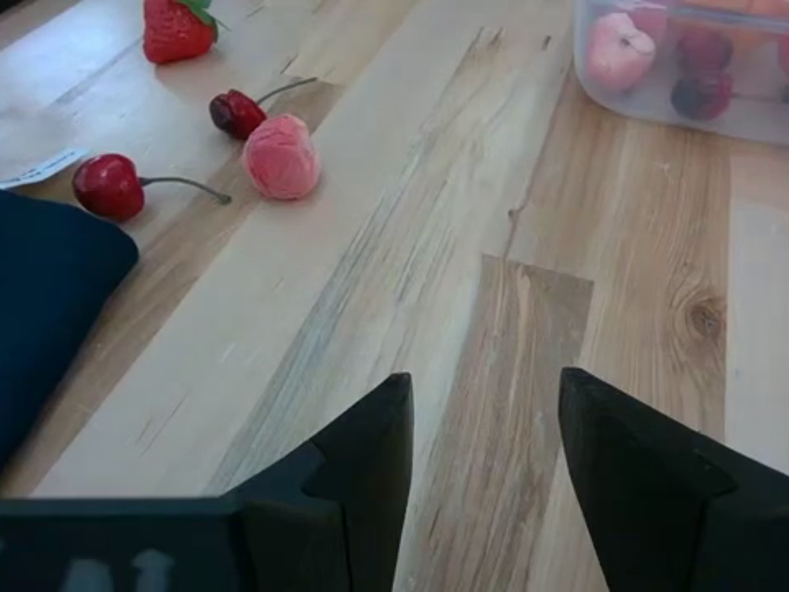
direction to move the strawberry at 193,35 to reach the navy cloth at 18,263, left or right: left
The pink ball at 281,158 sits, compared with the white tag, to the right in the photo.
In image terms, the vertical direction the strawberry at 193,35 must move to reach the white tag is down.
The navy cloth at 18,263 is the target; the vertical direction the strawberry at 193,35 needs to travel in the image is down.
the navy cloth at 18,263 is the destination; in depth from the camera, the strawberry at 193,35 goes closer
